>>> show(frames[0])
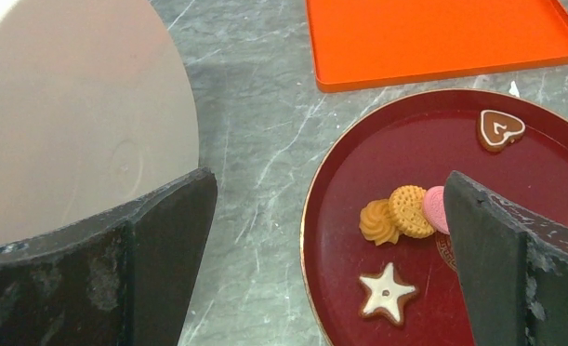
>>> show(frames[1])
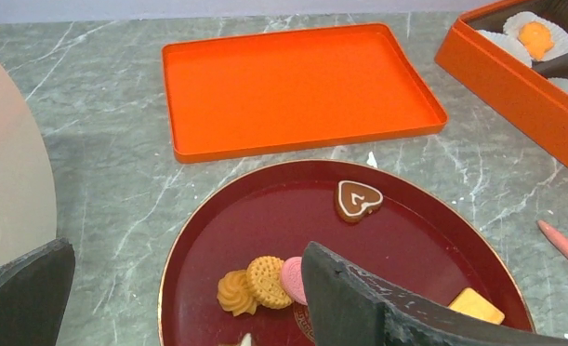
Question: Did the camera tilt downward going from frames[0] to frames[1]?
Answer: no

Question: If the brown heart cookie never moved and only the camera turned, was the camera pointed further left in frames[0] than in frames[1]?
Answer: yes

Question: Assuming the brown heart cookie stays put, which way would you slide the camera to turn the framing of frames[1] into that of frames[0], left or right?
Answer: left

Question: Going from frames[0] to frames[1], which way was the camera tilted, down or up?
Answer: up

